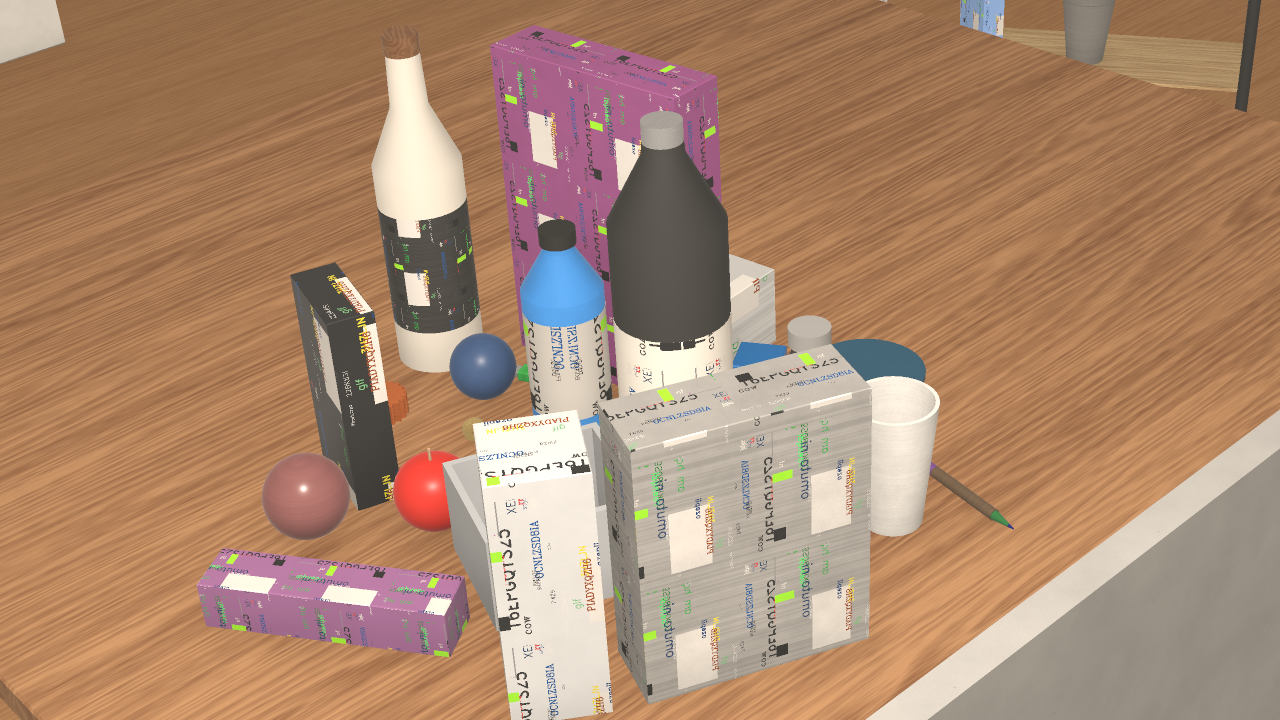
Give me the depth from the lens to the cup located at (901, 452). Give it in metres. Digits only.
1.31
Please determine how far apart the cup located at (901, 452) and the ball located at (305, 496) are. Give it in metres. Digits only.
0.44
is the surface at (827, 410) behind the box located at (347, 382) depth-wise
Nope
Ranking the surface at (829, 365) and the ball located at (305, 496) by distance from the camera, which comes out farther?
ball located at (305, 496)
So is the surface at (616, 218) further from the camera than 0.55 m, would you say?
Yep
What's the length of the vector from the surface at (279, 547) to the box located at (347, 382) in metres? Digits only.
0.14
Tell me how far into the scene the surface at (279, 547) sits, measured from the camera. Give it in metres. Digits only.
1.39
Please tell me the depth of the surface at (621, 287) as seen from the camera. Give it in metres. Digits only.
1.31
